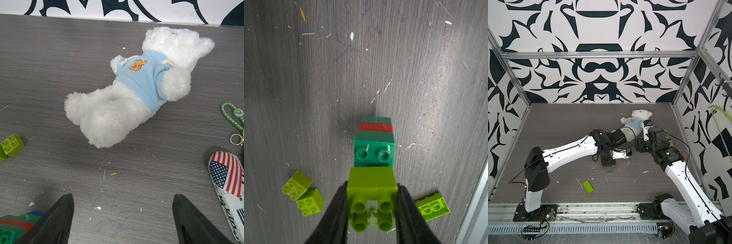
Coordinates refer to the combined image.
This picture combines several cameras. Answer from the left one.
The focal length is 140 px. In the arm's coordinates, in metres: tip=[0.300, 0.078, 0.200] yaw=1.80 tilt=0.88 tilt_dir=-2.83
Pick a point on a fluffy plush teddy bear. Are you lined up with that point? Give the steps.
Fluffy plush teddy bear: at (112, 114)
Going straight down, the gripper lands at: (135, 192)
Offset right in the image ≈ -0.025 m
Offset up in the image ≈ 0.092 m
Image right, in the arm's axes = (cos(yaw), sin(yaw)) = (cos(1.80), sin(1.80)) = (-0.227, 0.974)
Image up, in the arm's axes = (-sin(yaw), cos(yaw)) = (-0.974, -0.227)
Move = offset right · image right + offset up · image up = -0.025 · (-0.227, 0.974) + 0.092 · (-0.974, -0.227) = (-0.084, -0.045) m
Goal = tip + move = (0.300, 0.078) + (-0.084, -0.045) = (0.216, 0.033) m
Length of the move = √((-0.084)² + (-0.045)²) = 0.095 m
Lined up (within 0.02 m)? 0.095 ≥ 0.02, so no
